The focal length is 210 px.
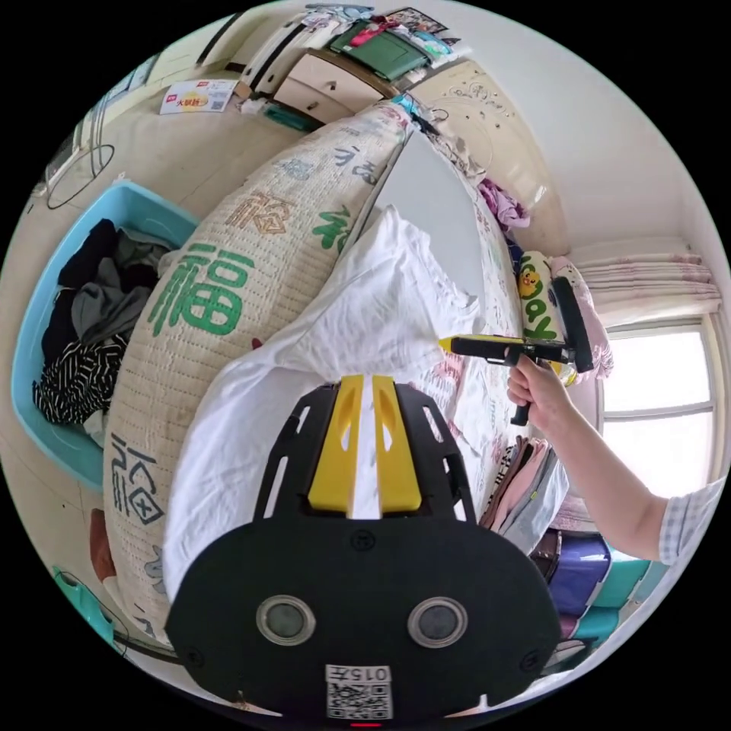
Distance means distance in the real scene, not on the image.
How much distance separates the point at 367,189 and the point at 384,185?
39mm

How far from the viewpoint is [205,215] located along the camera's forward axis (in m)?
0.17

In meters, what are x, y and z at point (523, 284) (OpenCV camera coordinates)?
(1.117, -0.638, 1.231)

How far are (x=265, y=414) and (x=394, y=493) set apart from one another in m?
0.17

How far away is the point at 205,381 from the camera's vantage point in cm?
15.9

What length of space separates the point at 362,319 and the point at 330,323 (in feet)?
0.16

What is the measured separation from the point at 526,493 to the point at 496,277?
2.972 feet

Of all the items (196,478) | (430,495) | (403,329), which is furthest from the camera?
(403,329)

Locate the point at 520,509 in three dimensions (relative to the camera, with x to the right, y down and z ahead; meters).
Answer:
(0.524, 0.473, 0.538)

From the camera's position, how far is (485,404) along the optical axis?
0.51 meters

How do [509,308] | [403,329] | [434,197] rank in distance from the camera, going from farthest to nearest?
[509,308] → [434,197] → [403,329]

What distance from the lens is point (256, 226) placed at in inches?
7.86

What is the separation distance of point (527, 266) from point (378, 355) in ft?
5.55

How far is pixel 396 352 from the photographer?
0.30 meters

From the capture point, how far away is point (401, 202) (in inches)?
14.20

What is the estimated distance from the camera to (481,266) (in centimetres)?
65.5

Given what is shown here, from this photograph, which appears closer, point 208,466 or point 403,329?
point 208,466

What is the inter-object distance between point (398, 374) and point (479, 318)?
1.232ft

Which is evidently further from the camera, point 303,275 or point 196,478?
point 303,275

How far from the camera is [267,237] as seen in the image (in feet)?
0.68

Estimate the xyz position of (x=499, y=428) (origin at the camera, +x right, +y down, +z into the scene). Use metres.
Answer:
(0.455, 0.195, 0.650)

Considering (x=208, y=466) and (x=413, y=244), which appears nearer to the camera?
(x=208, y=466)

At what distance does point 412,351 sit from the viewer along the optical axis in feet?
1.06
